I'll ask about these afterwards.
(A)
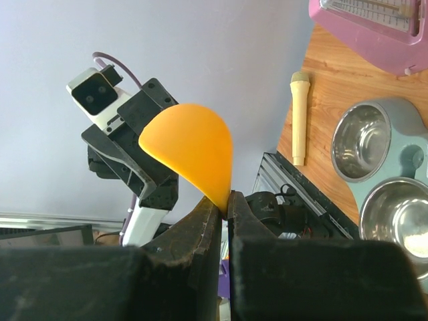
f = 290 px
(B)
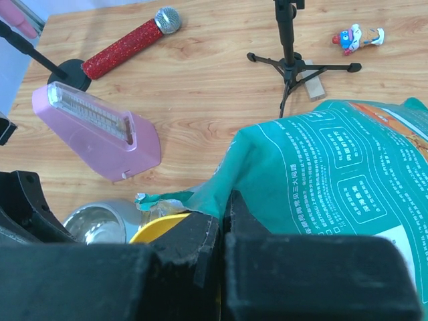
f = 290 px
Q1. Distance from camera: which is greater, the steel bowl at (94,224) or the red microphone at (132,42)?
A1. the red microphone

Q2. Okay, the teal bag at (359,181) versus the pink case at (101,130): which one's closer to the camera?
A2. the teal bag

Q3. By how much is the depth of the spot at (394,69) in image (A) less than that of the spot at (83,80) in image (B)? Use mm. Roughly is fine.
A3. 228 millimetres

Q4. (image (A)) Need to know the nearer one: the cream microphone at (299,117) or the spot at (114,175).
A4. the spot at (114,175)

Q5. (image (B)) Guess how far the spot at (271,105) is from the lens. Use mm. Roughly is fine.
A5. about 492 millimetres

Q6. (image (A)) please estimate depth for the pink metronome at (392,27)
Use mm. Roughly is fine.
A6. about 349 millimetres

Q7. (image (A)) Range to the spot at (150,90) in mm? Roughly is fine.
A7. about 340 millimetres

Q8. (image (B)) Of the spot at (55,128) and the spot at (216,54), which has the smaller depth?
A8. the spot at (55,128)

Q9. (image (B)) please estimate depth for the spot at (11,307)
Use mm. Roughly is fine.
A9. about 32 millimetres

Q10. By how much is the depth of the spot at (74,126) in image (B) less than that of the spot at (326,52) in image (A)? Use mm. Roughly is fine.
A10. 246 millimetres

